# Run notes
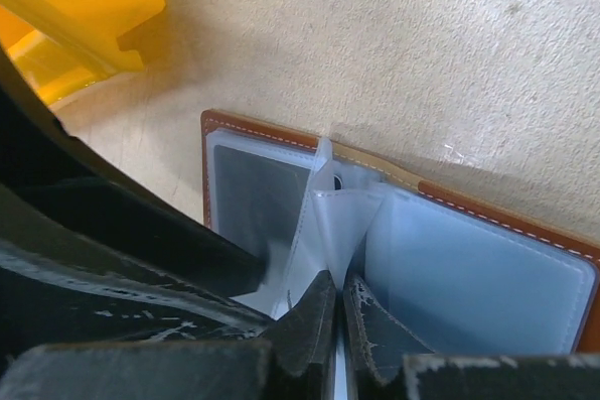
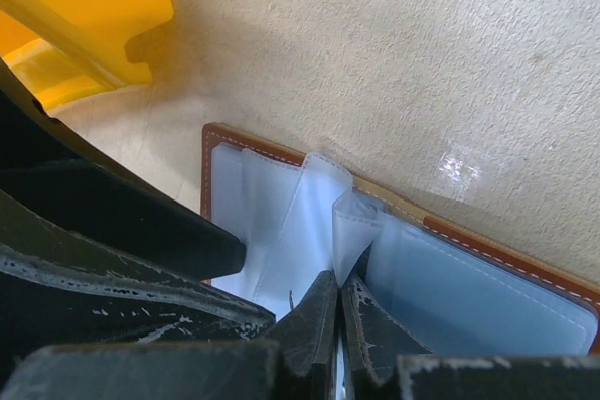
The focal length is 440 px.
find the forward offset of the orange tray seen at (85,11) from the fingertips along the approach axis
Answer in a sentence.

Along the tool axis, the orange tray seen at (85,11) sits beyond the tool tip by 56 millimetres.

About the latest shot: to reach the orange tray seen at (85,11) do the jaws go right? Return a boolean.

False

